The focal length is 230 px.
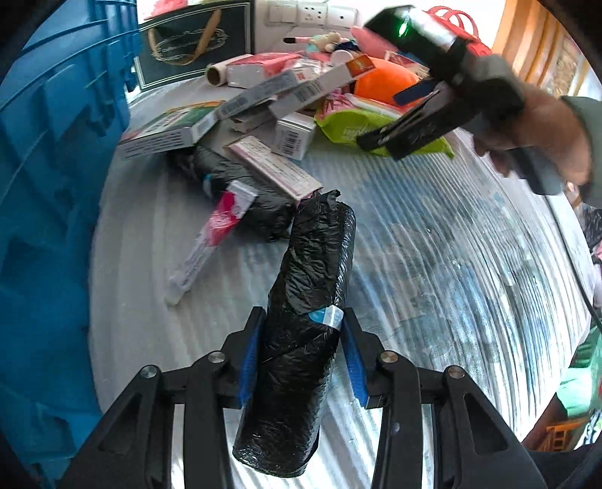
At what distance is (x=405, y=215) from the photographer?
189mm

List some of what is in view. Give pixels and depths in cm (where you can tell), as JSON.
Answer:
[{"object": "blue crate", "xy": [49, 188]}, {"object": "black roll", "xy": [305, 320], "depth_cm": 10.4}]

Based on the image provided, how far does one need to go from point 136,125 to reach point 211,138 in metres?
0.178

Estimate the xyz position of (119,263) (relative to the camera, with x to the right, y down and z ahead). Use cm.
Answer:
(-14.6, 0.7, 14.6)

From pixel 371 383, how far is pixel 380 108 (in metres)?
0.248

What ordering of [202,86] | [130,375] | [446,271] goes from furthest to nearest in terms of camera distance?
[202,86] > [446,271] > [130,375]

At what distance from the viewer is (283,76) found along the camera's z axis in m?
0.173

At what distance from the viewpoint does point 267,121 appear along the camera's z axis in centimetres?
24.2

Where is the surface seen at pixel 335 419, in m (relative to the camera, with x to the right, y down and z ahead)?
(0.022, 0.099, 0.113)

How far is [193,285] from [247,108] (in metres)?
0.210

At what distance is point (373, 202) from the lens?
193 millimetres

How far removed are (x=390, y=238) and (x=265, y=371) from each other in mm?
137

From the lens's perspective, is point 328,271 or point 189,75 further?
point 189,75

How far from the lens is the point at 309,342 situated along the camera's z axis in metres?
0.098

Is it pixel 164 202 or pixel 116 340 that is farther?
pixel 164 202

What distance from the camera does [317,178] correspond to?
0.200 metres

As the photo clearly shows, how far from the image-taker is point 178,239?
0.518ft

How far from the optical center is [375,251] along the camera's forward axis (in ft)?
0.554
